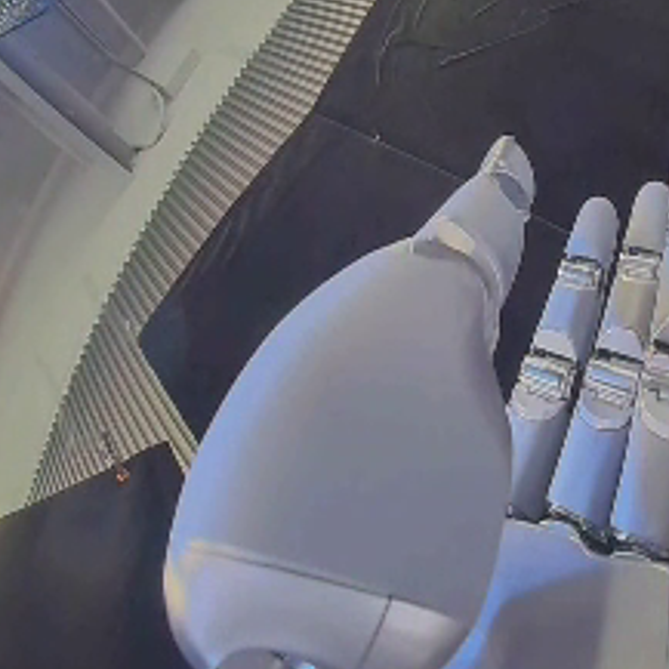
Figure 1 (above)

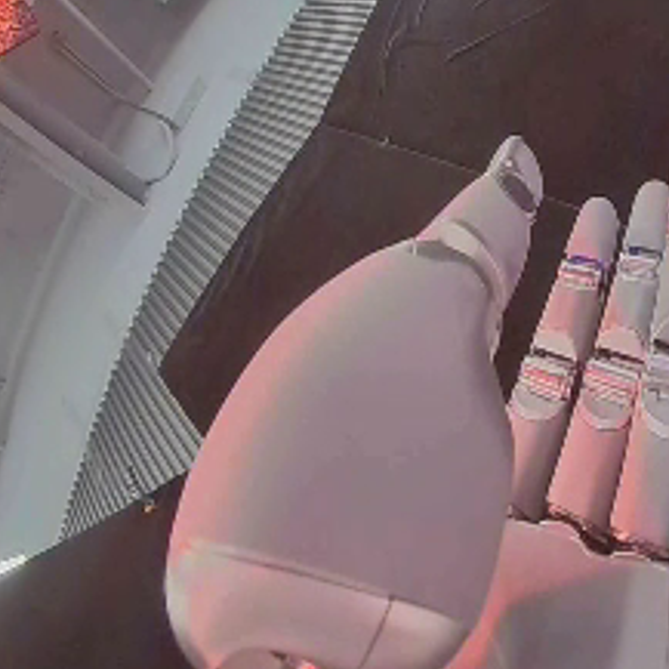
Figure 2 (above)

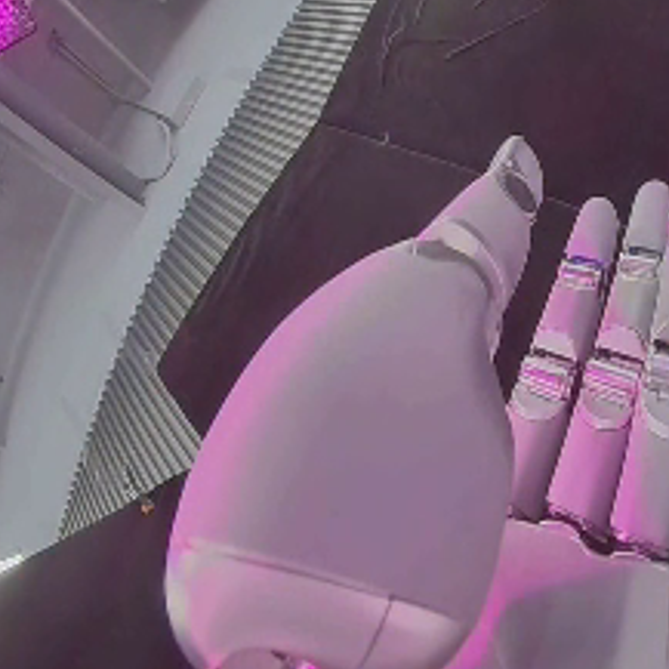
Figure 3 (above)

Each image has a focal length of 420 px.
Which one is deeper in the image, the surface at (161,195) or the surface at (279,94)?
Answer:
The surface at (161,195).
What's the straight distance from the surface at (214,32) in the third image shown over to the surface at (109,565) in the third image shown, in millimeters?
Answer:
1687 mm.
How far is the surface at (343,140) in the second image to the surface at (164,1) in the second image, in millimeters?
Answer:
1454 mm.
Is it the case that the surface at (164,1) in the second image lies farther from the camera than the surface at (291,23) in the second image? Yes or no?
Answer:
Yes.
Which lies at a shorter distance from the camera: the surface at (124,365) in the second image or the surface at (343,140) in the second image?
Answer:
The surface at (343,140) in the second image.
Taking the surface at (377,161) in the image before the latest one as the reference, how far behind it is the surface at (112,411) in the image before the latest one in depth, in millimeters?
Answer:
438 mm.
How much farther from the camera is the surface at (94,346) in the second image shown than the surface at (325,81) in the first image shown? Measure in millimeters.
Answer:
423 mm.
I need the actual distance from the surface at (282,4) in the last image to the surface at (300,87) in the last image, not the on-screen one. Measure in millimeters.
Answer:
514 mm.
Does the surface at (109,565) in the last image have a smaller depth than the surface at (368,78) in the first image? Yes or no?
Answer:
Yes.
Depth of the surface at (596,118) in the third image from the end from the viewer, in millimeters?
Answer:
710 mm.
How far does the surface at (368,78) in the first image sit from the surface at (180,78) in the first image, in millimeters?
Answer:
965 mm.
